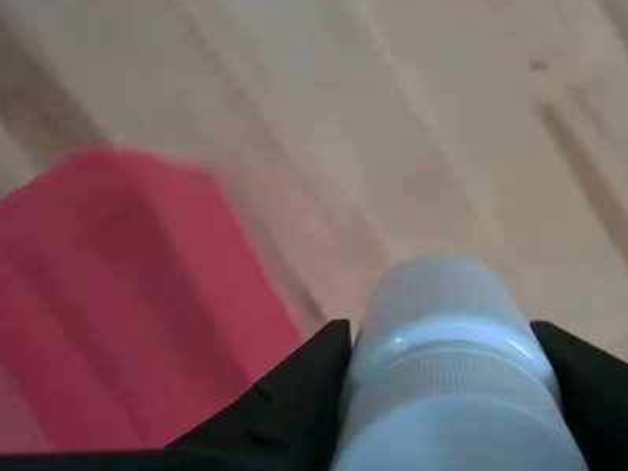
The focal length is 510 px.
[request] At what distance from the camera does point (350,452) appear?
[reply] 65 mm
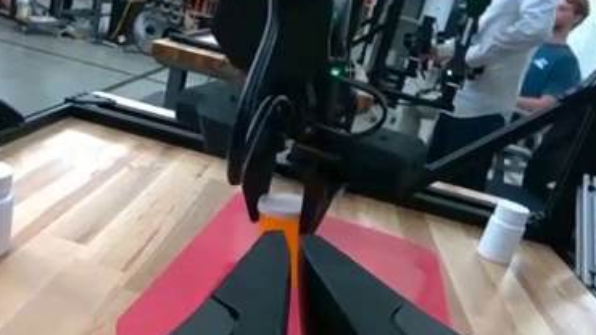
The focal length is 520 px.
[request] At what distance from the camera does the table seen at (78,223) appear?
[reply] 480 mm
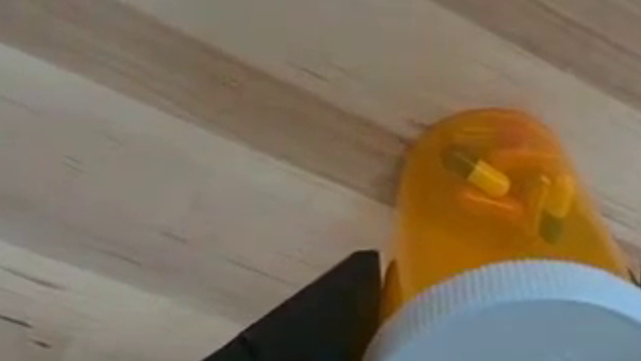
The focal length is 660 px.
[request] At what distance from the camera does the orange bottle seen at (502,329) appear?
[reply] 76 mm
